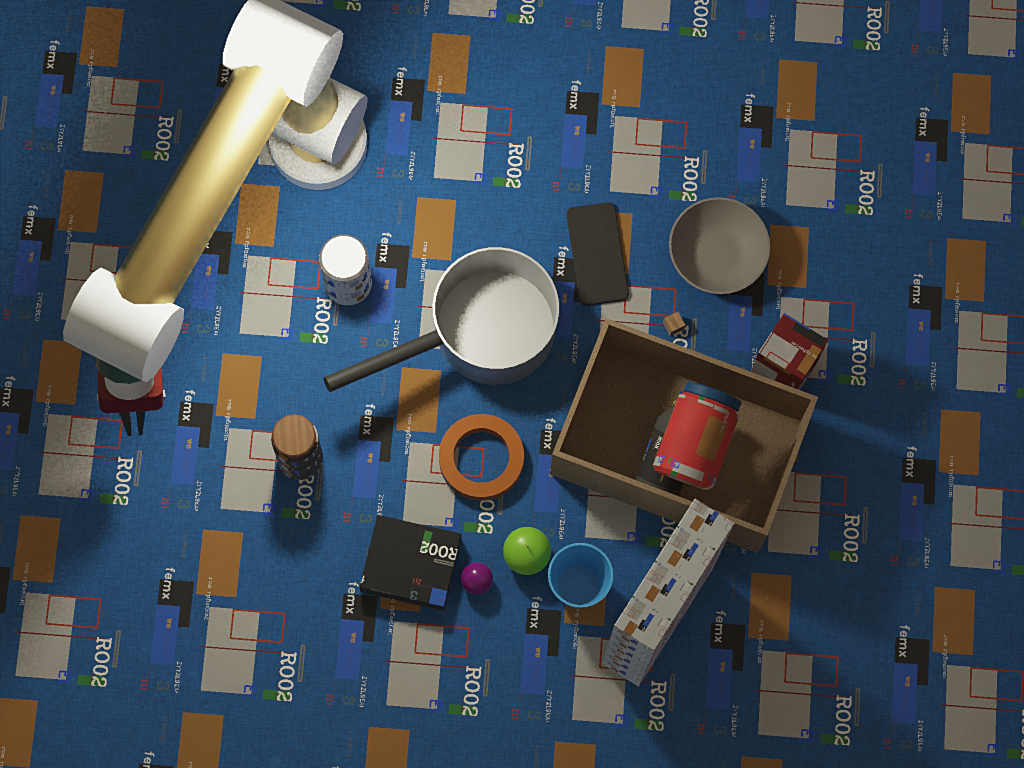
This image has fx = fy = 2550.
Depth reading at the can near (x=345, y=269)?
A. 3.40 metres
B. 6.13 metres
A
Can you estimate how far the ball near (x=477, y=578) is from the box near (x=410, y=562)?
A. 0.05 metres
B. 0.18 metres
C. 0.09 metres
C
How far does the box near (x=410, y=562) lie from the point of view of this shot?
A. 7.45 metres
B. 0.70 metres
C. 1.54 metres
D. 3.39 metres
D
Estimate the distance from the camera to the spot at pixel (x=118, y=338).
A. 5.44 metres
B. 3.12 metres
B
